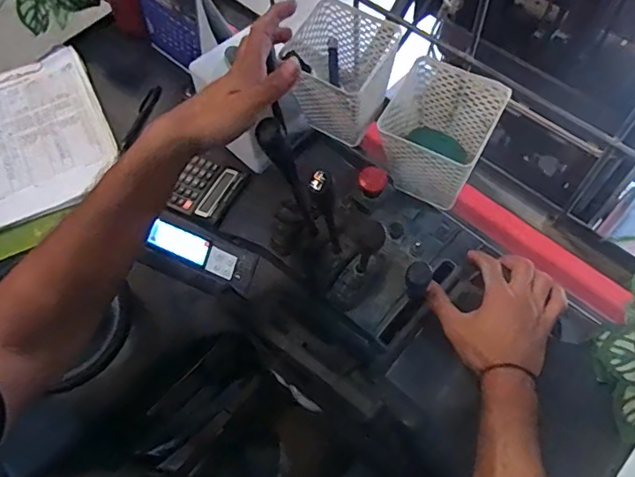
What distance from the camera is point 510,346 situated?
51.3 centimetres

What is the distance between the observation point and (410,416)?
0.558 metres

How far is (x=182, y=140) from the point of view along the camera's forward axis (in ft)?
1.496

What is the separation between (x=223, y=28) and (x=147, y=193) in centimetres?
44.3

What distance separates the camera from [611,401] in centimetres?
49.9

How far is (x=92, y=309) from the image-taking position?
43.9cm

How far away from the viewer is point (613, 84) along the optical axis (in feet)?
4.961

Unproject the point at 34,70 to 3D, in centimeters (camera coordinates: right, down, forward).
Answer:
(-49.3, -29.3, 90.5)

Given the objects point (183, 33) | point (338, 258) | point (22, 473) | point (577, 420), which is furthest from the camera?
point (183, 33)

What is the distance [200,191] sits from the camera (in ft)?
2.494

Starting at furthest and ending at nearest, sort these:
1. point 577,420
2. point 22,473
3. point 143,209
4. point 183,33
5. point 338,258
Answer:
point 183,33 → point 22,473 → point 338,258 → point 577,420 → point 143,209

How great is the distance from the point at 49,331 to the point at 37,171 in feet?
1.552

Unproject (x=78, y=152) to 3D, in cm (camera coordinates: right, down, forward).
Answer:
(-38.2, -13.7, 82.6)

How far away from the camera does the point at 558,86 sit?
5.305 feet

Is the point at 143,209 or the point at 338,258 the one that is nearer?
the point at 143,209

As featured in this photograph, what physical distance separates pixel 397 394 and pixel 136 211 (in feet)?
1.121

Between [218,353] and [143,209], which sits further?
[218,353]

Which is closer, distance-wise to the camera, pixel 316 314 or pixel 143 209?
pixel 143 209

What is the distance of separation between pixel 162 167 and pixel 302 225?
22.7 cm

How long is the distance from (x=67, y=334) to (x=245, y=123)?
23.8cm

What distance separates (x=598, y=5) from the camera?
1483 millimetres

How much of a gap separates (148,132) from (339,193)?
13.06 inches

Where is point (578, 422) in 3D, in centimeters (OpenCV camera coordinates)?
(27.4, 19.4, 51.3)
